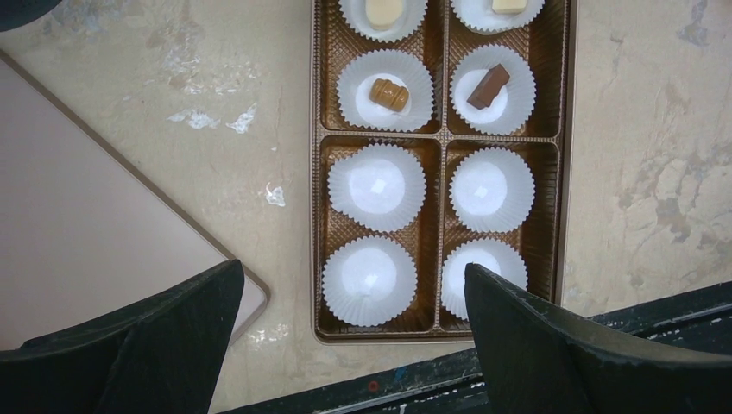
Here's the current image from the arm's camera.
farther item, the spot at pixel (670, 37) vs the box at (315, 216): the spot at pixel (670, 37)
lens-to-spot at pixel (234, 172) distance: 32.1 centimeters
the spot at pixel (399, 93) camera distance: 31.2 centimeters
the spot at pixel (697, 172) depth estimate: 36.0 centimeters
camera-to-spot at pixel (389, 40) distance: 29.5 centimeters
